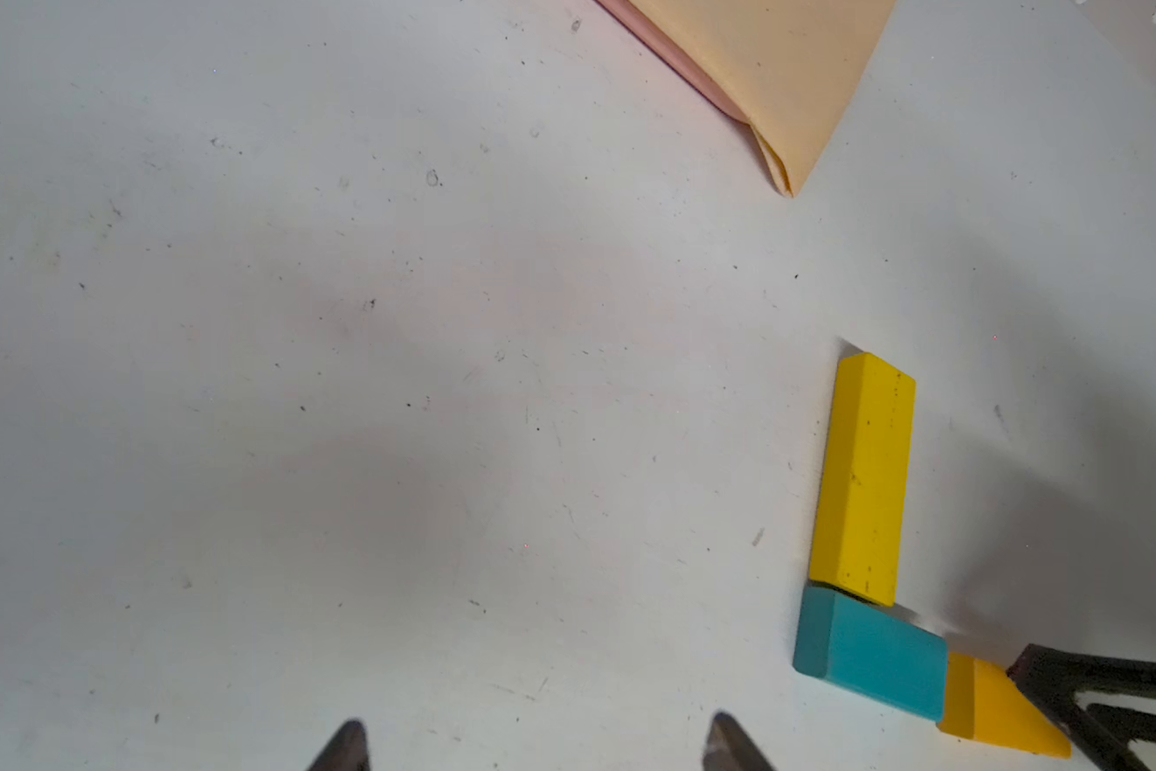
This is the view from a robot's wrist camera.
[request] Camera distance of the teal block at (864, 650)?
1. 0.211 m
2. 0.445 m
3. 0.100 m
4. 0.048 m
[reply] 1
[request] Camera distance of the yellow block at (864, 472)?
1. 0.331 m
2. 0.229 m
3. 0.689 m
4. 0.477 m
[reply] 2
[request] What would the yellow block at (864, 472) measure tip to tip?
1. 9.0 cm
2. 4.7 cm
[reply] 1
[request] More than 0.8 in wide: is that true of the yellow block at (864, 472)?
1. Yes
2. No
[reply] 1
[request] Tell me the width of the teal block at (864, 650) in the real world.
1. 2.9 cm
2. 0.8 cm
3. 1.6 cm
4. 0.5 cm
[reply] 1
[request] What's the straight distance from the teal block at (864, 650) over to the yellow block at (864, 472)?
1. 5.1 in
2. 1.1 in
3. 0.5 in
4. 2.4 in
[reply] 4
